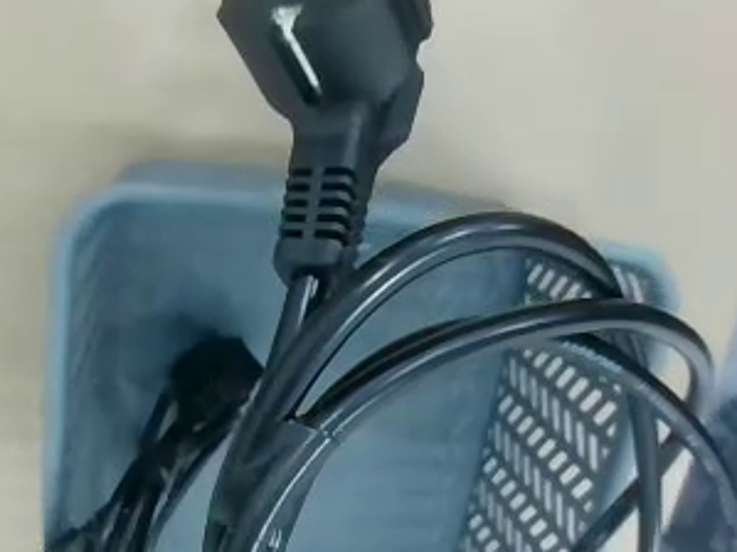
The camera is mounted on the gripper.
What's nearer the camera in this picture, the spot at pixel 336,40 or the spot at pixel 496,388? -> the spot at pixel 336,40
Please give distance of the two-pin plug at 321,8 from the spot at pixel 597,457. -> ~10.4 inches
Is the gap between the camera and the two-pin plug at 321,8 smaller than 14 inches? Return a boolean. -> true
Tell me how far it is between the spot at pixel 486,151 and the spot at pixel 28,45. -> ~8.6 inches
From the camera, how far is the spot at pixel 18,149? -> ~15.0 inches
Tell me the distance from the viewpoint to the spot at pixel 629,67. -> ~16.9 inches
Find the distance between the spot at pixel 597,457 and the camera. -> ~14.1 inches
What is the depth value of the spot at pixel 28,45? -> ~14.6 inches
